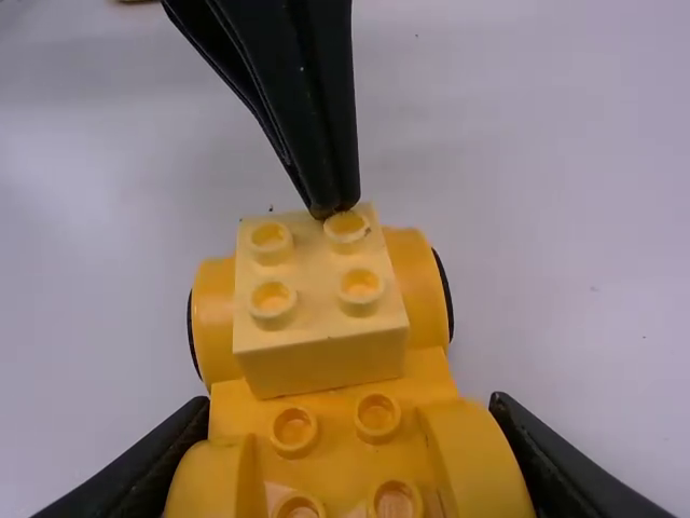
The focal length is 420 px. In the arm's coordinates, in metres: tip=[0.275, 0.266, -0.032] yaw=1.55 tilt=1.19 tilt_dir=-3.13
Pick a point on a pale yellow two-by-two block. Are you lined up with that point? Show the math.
Pale yellow two-by-two block: at (313, 362)
Spot straight below the gripper: (349, 419)
Error right in the image: about -0.005 m
Error up in the image: about 0.002 m
Image right, in the arm's axes = (cos(yaw), sin(yaw)) = (cos(1.55), sin(1.55)) = (0.021, 1.000)
Image up, in the arm's axes = (-sin(yaw), cos(yaw)) = (-1.000, 0.021)
Move = error right * image right + error up * image up = -0.005 * (0.021, 1.000) + 0.002 * (-1.000, 0.021) = (-0.002, -0.005) m
Target = tip + move = (0.275, 0.266) + (-0.002, -0.005) = (0.273, 0.261) m
Distance to move = sqrt((-0.002)^2 + (-0.005)^2) = 0.005 m
Lined up (within 0.02 m)? 0.005 < 0.02, so yes
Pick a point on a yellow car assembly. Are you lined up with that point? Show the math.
Yellow car assembly: at (431, 372)
Spot straight below the gripper: (349, 419)
Error right in the image: about 0.019 m
Error up in the image: about 0.005 m
Image right, in the arm's axes = (cos(yaw), sin(yaw)) = (cos(1.55), sin(1.55)) = (0.021, 1.000)
Image up, in the arm's axes = (-sin(yaw), cos(yaw)) = (-1.000, 0.021)
Move = error right * image right + error up * image up = 0.019 * (0.021, 1.000) + 0.005 * (-1.000, 0.021) = (-0.005, 0.019) m
Target = tip + move = (0.275, 0.266) + (-0.005, 0.019) = (0.270, 0.285) m
Distance to move = sqrt((-0.005)^2 + 0.019^2) = 0.01965 m
Lined up (within 0.02 m)? 0.01965 < 0.02, so yes
